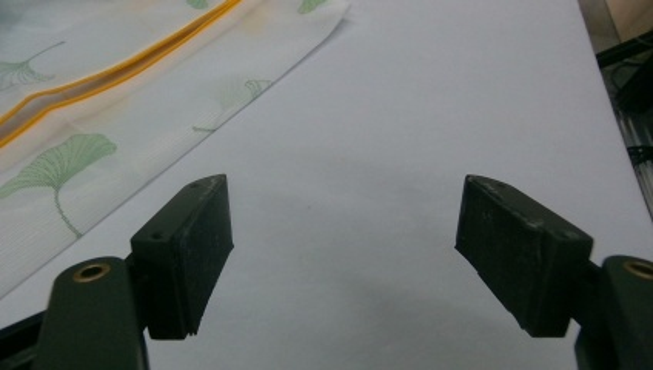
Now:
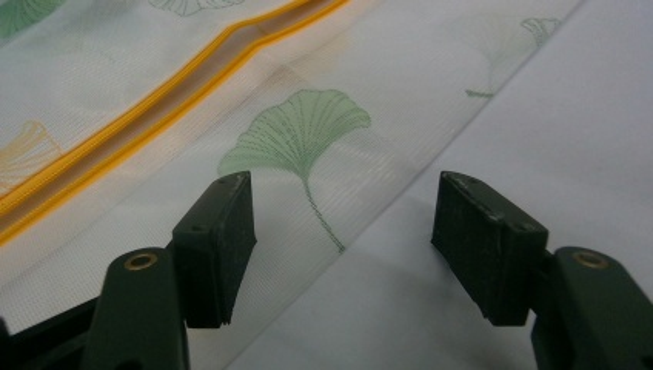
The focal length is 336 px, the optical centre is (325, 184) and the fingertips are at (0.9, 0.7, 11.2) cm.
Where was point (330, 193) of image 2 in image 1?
[75, 199]
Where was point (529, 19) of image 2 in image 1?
[250, 81]
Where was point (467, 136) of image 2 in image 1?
[189, 156]
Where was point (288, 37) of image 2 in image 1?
[80, 102]
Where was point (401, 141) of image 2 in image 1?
[139, 161]
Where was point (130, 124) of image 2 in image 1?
out of view
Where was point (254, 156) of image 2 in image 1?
[28, 180]
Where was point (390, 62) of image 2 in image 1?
[148, 113]
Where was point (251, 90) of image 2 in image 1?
[40, 138]
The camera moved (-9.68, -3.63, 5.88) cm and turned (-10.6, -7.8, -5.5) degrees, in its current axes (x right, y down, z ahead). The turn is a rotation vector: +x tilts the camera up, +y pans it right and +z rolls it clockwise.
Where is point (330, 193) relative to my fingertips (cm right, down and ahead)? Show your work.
Same point in image 1: (75, 199)
Lens distortion: small
With the camera's turn undone = (75, 199) rotated by (10.6, 7.8, 5.5) degrees = (140, 118)
Disparity in x = 140 - 330 = -190 px
Pixels from centre = 140 - 325 = -185 px
Depth = (focal length · move right - pixels from centre · move ahead) / disparity = (336 · (-9.68) - (-185) · 5.88) / (-190) = (-3252.48 - (-1087.8)) / (-190) = -2164.68 / (-190) = 11.4 cm
Right of the camera = (x - centre x) · depth / focal length = (330 - 325) · 11.4 / 336 = 0.2 cm
Down from the camera = (y - centre y) · depth / focal length = (193 - 184) · 11.4 / 336 = 0.3 cm
From the fingertips = (right, down, depth) - fingertips = (0.2, 0.3, 11.4) - (0.9, 0.7, 11.2) = (-0.7, -0.4, 0.2) cm
Would the fingertips close on that exact spot? yes
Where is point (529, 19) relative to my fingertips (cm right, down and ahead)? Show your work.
Same point in image 1: (250, 81)
Lens distortion: small
With the camera's turn undone = (250, 81) rotated by (10.6, 7.8, 5.5) degrees = (307, 6)
Disparity in x = 307 - 529 = -222 px
Pixels from centre = 307 - 325 = -18 px
Depth = (focal length · move right - pixels from centre · move ahead) / disparity = (336 · (-9.68) - (-18) · 5.88) / (-222) = (-3252.48 - (-105.84)) / (-222) = -3146.64 / (-222) = 14.2 cm
Right of the camera = (x - centre x) · depth / focal length = (529 - 325) · 14.2 / 336 = 8.6 cm
Down from the camera = (y - centre y) · depth / focal length = (19 - 184) · 14.2 / 336 = -7.0 cm
From the fingertips = (right, down, depth) - fingertips = (8.6, -7.0, 14.2) - (0.9, 0.7, 11.2) = (7.7, -7.7, 3.0) cm
Would the fingertips close on that exact spot? no
